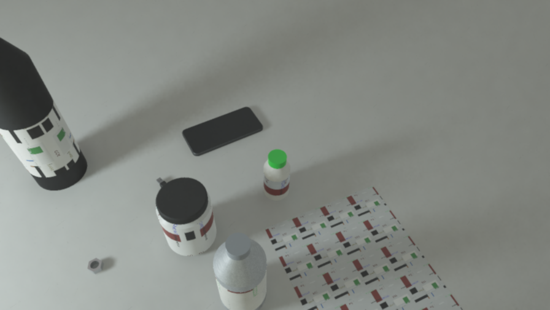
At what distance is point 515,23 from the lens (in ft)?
3.475

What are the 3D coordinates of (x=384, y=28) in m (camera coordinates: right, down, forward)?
(0.274, -0.315, 1.036)

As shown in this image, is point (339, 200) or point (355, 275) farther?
point (339, 200)

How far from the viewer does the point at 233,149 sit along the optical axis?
784mm

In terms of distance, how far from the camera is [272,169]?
2.160 feet

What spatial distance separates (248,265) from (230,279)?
0.095 feet

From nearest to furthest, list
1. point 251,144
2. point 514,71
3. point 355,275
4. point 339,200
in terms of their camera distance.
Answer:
1. point 355,275
2. point 339,200
3. point 251,144
4. point 514,71

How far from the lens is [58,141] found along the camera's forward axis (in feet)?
2.147

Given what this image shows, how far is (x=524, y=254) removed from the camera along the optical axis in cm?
65.9

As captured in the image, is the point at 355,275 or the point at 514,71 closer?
the point at 355,275

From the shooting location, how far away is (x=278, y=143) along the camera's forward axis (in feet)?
2.606

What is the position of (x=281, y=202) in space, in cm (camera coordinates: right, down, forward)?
(1.1, 8.1, 71.2)

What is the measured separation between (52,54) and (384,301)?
0.873 m

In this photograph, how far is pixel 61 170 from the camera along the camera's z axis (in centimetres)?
68.8

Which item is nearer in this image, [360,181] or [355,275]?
[355,275]

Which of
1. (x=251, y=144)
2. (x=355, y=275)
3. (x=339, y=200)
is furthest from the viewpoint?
(x=251, y=144)

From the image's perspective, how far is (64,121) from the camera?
0.669 meters

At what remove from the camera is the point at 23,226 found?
675 millimetres

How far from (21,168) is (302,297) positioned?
1.796ft

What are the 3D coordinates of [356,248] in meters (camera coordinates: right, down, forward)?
(0.131, 0.148, 0.661)

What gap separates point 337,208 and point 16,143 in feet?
1.682

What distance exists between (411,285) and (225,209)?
31.7 cm

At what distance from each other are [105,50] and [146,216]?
474mm
